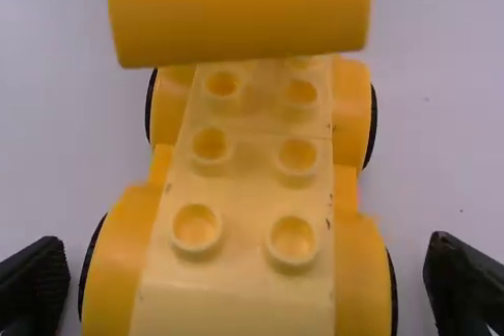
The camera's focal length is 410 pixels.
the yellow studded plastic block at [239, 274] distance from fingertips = 3.7 centimetres
